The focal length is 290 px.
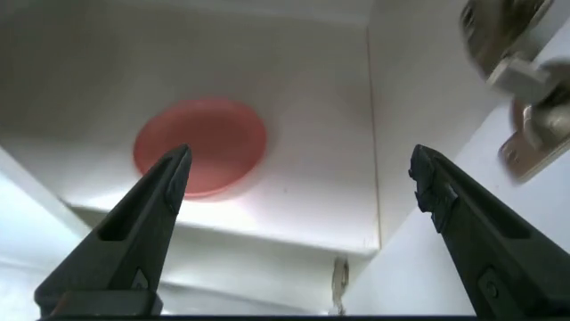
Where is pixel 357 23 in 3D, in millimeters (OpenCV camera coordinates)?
(143, -268, 568)

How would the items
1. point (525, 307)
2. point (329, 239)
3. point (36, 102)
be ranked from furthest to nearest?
point (36, 102)
point (329, 239)
point (525, 307)

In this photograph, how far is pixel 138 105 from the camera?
43.0 cm

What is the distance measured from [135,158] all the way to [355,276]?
0.333 m

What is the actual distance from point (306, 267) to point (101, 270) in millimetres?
527

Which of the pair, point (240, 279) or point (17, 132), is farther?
point (240, 279)

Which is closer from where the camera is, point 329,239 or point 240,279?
point 329,239

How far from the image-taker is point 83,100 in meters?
0.437

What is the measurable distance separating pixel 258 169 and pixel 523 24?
0.287 meters

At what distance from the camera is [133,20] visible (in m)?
0.564

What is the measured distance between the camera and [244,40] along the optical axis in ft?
1.739

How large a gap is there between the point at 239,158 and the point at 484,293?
12.04 inches

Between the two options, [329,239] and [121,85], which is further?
[121,85]

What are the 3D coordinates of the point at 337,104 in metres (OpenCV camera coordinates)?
(0.081, -0.084, 0.438)

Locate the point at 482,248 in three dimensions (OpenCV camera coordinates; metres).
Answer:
(0.053, 0.024, 0.078)

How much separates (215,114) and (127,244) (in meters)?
0.331

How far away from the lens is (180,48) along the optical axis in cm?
51.3

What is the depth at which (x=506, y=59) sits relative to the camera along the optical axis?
0.421 ft

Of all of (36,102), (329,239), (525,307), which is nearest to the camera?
(525,307)

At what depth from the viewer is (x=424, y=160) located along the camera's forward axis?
111mm

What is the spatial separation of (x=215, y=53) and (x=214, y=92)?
3.92 inches

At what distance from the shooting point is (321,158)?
14.94 inches

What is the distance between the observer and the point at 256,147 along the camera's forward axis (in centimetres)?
36.8
